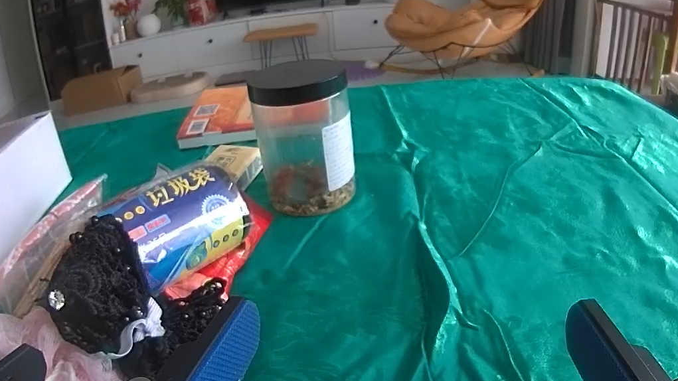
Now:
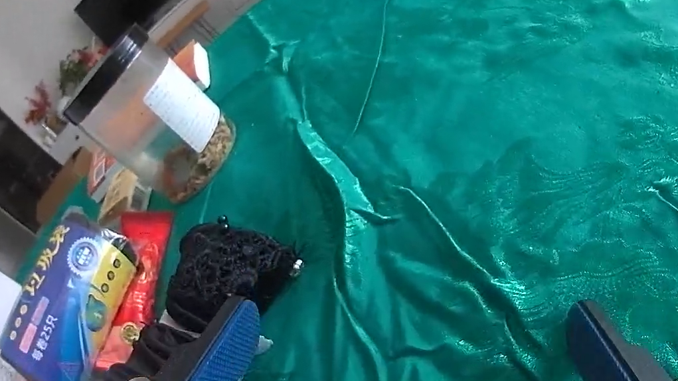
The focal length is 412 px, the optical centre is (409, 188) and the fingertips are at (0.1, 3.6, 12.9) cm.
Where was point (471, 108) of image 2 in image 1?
[544, 285]
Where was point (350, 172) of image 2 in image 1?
[452, 281]
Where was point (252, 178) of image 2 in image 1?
[365, 239]
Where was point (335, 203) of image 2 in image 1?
[434, 297]
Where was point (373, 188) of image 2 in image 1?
[464, 300]
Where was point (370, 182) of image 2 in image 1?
[464, 296]
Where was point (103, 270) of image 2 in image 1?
[224, 231]
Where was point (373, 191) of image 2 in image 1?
[464, 302]
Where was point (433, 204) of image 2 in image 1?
[504, 331]
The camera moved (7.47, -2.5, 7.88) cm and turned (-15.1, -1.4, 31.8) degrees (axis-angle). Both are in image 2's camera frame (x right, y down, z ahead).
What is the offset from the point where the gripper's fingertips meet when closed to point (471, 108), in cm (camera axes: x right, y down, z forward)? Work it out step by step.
Match in image 1: (544, 285)
Lens distortion: too large to triangulate
Depth: about 19.4 cm
Right of the camera: about 3.0 cm
Down from the camera: about -3.9 cm
From the fingertips = (right, down, depth) - fingertips = (3.0, -3.9, 19.4) - (0.1, 3.6, 12.9) = (2.9, -7.5, 6.5) cm
If I closed now, would that point be between the fingertips? no
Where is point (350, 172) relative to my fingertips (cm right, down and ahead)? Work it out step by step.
Match in image 1: (452, 281)
Lens distortion: small
Without the rotation = (452, 281) rotated by (15.1, 1.4, -31.8) degrees = (474, 138)
Shift in x = 474 - 350 = 124 px
Pixels from centre = 474 - 409 = 65 px
Depth = (focal length * move right - pixels from centre * move ahead) / shift = (412 * 7.47 - 65 * 7.88) / 124 = (3077.64 - 512.2) / 124 = 2565.44 / 124 = 20.7 cm
Right of the camera = (x - centre x) * depth / focal length = (350 - 409) * 20.7 / 412 = -3.0 cm
Down from the camera = (y - centre y) * depth / focal length = (172 - 188) * 20.7 / 412 = -0.8 cm
From the fingertips = (right, down, depth) - fingertips = (-3.0, -0.8, 20.7) - (0.1, 3.6, 12.9) = (-3.1, -4.4, 7.8) cm
If I closed now, would that point be between the fingertips? no
